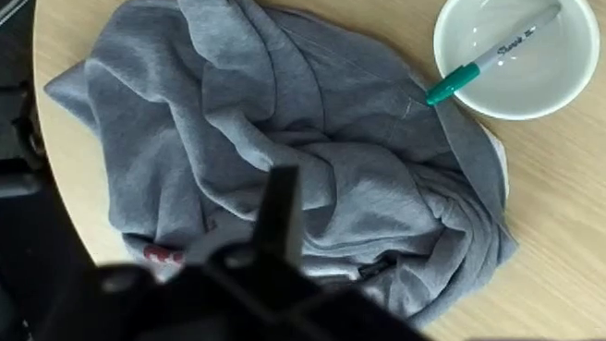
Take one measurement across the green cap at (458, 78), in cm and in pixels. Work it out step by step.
Real size ≈ 5.2 cm
Edge pixels: (426, 102), (476, 65)
Size in the image = √((476 − 426)² + (102 − 65)²) = 62 px
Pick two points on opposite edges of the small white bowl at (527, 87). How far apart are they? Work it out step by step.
Real size ≈ 13.1 cm
Edge pixels: (433, 42), (599, 42)
Size in the image = 599 − 433 = 166 px
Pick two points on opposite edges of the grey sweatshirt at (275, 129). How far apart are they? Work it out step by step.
Real size ≈ 33.0 cm
Edge pixels: (137, 255), (373, 41)
Size in the image = √((373 − 137)² + (255 − 41)²) = 319 px
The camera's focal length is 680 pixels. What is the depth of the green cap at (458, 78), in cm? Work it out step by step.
Depth = focal length × real size / size in the image = 680 × 5.2 / 62 = 57.0 cm
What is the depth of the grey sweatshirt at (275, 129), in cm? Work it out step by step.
Depth = focal length × real size / size in the image = 680 × 33.0 / 319 = 70.3 cm
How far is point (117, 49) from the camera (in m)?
0.653
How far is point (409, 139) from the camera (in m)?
0.655
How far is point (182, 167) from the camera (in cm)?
66.5
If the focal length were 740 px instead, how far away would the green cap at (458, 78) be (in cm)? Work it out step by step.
Depth = focal length × real size / size in the image = 740 × 5.2 / 62 = 62.1 cm
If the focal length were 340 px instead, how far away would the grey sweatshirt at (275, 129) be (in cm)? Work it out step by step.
Depth = focal length × real size / size in the image = 340 × 33.0 / 319 = 35.2 cm
